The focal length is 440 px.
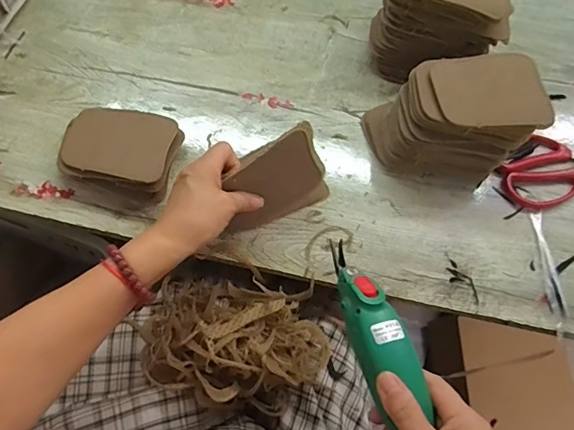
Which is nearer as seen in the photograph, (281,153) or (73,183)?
(281,153)

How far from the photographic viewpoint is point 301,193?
0.482 metres

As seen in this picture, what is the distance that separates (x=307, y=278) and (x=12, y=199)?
338mm

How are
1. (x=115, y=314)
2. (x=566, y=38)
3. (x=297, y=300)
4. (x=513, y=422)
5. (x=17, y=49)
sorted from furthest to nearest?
1. (x=513, y=422)
2. (x=566, y=38)
3. (x=17, y=49)
4. (x=297, y=300)
5. (x=115, y=314)

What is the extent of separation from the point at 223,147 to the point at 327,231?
15.2 centimetres

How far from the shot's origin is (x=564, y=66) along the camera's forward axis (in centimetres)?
63.2

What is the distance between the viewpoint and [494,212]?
0.525m

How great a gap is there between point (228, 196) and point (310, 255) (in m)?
0.128

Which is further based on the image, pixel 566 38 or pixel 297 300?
pixel 566 38

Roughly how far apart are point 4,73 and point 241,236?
37.9 centimetres

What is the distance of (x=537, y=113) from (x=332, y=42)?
10.87 inches

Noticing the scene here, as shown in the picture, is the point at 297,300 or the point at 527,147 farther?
the point at 527,147

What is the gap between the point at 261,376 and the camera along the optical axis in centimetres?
39.9

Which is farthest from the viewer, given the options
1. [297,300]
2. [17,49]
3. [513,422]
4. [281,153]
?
[513,422]

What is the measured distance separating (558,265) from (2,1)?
75.2 cm

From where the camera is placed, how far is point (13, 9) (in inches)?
22.53

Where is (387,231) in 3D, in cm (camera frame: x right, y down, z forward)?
(11.1, 1.9, 50.2)

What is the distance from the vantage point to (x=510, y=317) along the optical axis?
476 mm

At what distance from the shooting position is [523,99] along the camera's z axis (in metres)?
0.473

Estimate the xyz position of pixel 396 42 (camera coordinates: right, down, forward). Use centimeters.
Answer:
(13.3, -21.4, 55.9)

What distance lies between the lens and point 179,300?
18.50 inches

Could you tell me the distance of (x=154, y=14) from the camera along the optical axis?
1.983 ft

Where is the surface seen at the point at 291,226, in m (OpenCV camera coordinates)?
(0.003, 0.013, 0.490)
